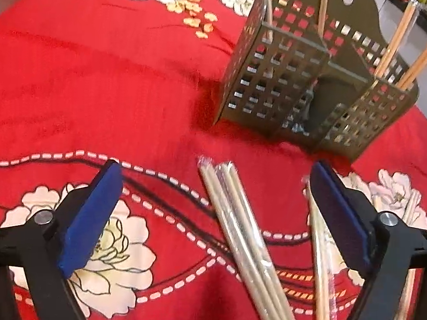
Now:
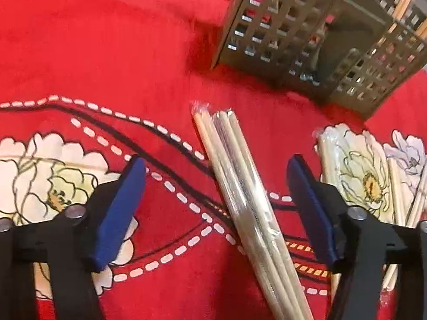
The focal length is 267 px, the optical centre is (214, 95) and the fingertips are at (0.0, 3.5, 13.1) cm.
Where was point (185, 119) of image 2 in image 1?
[192, 171]
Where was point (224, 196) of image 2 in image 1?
[225, 235]
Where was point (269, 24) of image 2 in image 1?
[264, 87]
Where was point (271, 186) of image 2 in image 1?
[264, 226]
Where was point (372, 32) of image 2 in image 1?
[356, 89]
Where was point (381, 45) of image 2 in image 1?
[364, 99]
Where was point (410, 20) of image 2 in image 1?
[394, 70]
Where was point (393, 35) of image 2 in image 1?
[375, 90]
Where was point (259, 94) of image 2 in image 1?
[255, 146]
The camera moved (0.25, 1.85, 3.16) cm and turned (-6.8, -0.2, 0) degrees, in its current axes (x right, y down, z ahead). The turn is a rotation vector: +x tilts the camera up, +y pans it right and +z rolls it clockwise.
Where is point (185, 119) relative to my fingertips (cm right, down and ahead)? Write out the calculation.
Match in image 1: (192, 171)
Lens distortion: too large to triangulate
Estimated depth ≈ 17.0 cm
Right of the camera = (x - centre x) · depth / focal length = (185 - 214) · 17.0 / 267 = -1.8 cm
Down from the camera = (y - centre y) · depth / focal length = (119 - 95) · 17.0 / 267 = 1.5 cm
Offset = (right, down, depth) - fingertips = (-1.8, 1.5, 17.0) - (0.0, 3.5, 13.1) = (-1.8, -2.0, 3.9) cm
Would closing now pinch that exact spot? no
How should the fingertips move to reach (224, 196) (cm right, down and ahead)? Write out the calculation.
Match in image 1: (225, 235)
Lens distortion: too large to triangulate
Estimated depth ≈ 14.3 cm
Right of the camera ≈ 0.6 cm
Down from the camera ≈ 5.7 cm
Offset = (right, down, depth) - fingertips = (0.6, 5.7, 14.3) - (0.0, 3.5, 13.1) = (0.6, 2.2, 1.2) cm
Would closing now pinch that exact spot? no
